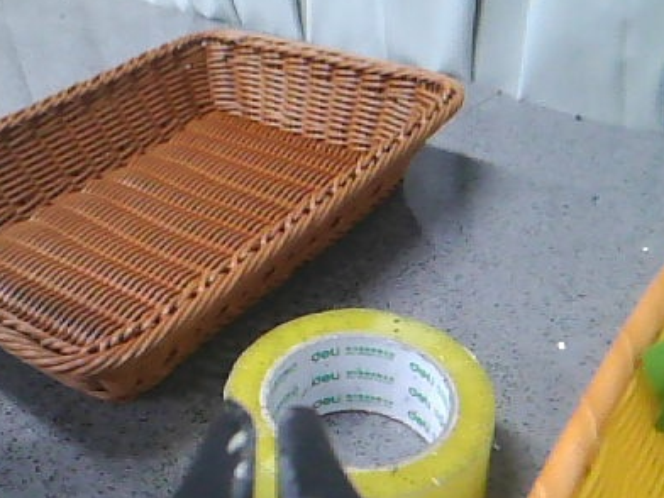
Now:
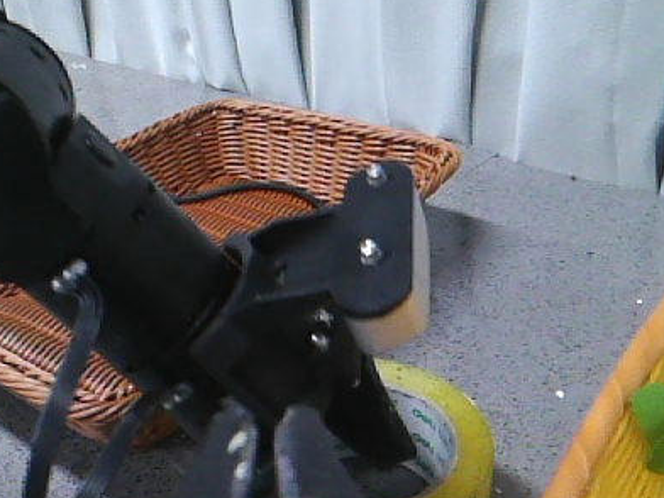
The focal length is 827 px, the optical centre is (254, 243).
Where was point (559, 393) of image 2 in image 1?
[561, 345]
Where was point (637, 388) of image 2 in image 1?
[649, 344]
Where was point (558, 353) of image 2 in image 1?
[560, 302]
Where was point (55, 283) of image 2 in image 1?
moved
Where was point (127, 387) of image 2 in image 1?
[111, 338]
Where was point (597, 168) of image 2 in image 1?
[603, 108]
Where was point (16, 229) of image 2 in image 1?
moved
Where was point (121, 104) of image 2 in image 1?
[105, 32]
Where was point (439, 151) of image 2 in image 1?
[442, 88]
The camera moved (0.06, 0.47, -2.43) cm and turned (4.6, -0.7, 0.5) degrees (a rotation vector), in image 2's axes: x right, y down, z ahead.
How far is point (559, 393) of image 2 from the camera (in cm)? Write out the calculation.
Same point in image 1: (561, 345)
Lens distortion: small
Without the rotation = (561, 345) rotated by (-4.6, 0.7, -0.5) degrees = (578, 411)
Parallax in x = 578 - 559 = 19 px
Pixels from centre = 578 - 254 = 324 px
Depth = (focal length * move right - pixels from centre * move ahead) / parallax = (827 * 0.06 - 324 * (-2.43)) / 19 = (49.62 - (-787.32)) / 19 = 836.94 / 19 = 44.0 cm
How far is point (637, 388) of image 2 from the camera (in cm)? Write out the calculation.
Same point in image 1: (649, 344)
Lens distortion: small
Without the rotation = (649, 344) rotated by (-4.6, 0.7, -0.5) degrees = (668, 409)
Parallax in x = 668 - 637 = 31 px
Pixels from centre = 668 - 254 = 414 px
Depth = (focal length * move right - pixels from centre * move ahead) / parallax = (827 * 0.06 - 414 * (-2.43)) / 31 = (49.62 - (-1006.02)) / 31 = 1055.64 / 31 = 34.1 cm
